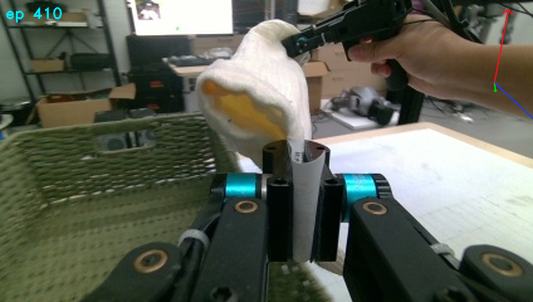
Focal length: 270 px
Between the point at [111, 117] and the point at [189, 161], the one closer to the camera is the point at [189, 161].
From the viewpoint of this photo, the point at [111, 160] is 40.8 centimeters away.
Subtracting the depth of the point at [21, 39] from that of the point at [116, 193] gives -195.1 centimeters.
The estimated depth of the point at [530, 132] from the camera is 249.0 centimeters.
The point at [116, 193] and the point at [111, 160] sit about 5.3 centimeters from each other.
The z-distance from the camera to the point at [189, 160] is 44.5 centimeters.
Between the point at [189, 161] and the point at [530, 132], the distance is 328.9 centimeters.
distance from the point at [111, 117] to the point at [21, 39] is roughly 160.9 centimeters
